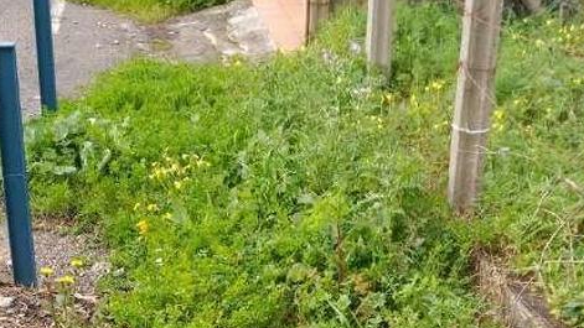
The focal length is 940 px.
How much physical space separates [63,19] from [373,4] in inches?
177

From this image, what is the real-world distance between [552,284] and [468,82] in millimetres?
908

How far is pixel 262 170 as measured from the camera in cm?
480

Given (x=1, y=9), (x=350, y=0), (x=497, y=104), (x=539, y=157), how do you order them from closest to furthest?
1. (x=539, y=157)
2. (x=497, y=104)
3. (x=350, y=0)
4. (x=1, y=9)

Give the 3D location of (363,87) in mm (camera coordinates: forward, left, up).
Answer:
(5570, -427, 457)

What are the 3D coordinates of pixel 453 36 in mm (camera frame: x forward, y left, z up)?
(6421, -1105, 876)

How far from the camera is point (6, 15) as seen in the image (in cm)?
948

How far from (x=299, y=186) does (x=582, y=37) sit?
8.97ft

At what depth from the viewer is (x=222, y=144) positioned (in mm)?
5268

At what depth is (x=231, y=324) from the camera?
12.2 feet

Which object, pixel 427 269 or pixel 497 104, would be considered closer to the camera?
pixel 427 269

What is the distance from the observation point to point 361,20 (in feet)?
22.4

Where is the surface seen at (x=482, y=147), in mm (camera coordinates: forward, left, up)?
(3963, -804, 68)

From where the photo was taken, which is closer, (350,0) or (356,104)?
(356,104)

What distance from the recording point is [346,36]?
6.53m

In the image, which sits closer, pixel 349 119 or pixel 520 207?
pixel 520 207

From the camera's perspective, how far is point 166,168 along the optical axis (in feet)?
16.3

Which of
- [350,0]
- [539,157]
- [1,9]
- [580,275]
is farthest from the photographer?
[1,9]

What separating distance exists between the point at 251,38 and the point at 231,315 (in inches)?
181

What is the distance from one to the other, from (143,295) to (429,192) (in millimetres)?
1322

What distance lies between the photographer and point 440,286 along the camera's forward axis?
3750 mm

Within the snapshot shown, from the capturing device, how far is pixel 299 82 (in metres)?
5.89

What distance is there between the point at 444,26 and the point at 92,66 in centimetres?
290
